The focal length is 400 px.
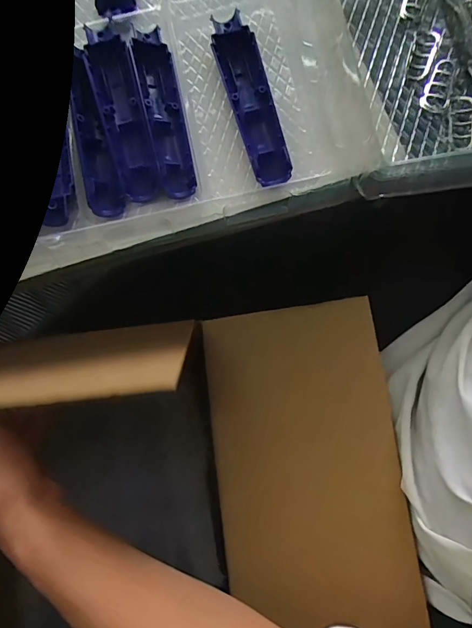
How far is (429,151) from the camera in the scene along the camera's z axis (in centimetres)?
34.3

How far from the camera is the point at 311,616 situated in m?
0.41

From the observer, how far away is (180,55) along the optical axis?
37.6 centimetres

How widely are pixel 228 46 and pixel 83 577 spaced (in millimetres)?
451

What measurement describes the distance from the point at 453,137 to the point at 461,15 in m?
0.12

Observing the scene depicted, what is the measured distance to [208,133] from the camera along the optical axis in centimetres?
36.1

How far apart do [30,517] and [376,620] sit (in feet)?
1.16

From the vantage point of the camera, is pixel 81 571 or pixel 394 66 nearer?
pixel 81 571

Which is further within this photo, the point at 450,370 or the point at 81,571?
the point at 450,370

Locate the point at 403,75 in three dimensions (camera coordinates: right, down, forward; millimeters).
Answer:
(146, -209, 352)

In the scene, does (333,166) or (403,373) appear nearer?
(333,166)

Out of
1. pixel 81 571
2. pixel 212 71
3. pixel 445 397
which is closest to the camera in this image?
pixel 81 571

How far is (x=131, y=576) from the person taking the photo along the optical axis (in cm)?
30.3

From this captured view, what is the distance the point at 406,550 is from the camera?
1.401 ft

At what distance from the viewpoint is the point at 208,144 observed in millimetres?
360

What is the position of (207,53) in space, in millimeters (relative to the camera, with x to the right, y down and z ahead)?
(-28, -247, 376)

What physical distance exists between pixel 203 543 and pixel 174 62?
627mm

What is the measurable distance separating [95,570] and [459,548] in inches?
10.82

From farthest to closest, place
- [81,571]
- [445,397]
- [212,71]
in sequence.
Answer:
[212,71] → [445,397] → [81,571]

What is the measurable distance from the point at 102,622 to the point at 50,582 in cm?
4.7

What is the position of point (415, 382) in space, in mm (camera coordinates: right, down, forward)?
(167, 64, 376)

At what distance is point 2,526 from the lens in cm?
28.4

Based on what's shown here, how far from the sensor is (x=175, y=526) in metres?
0.61
